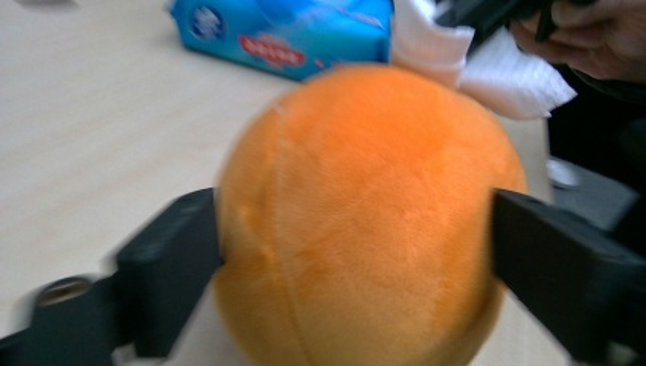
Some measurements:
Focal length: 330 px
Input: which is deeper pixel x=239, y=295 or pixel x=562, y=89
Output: pixel x=562, y=89
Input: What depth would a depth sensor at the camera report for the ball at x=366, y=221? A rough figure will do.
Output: around 77 mm
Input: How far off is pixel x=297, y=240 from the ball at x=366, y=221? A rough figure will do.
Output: around 17 mm
